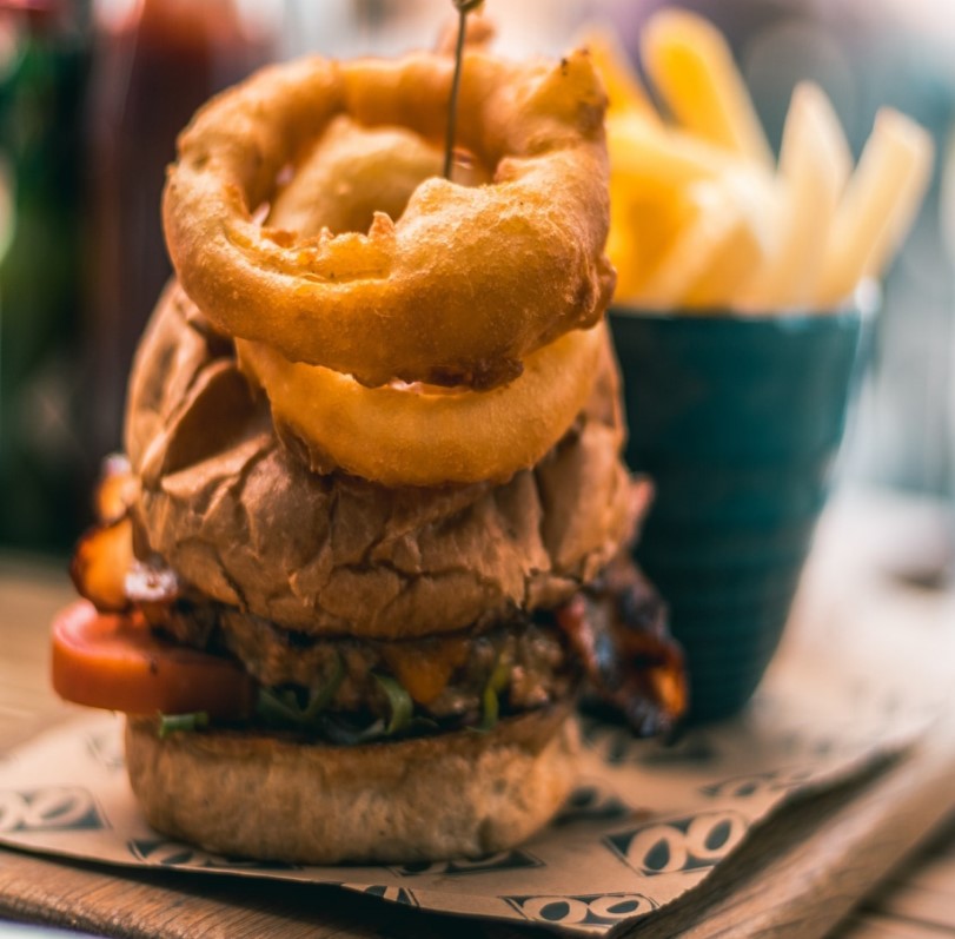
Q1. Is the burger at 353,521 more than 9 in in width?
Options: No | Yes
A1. No

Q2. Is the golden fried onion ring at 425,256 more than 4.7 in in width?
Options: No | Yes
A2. No

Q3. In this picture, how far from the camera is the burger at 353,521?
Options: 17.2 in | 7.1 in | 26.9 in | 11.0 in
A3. 17.2 in

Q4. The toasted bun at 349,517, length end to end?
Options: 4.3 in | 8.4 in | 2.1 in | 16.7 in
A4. 4.3 in

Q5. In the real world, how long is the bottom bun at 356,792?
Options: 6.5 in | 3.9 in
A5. 3.9 in

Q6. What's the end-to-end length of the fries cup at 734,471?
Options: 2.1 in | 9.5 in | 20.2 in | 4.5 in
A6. 4.5 in

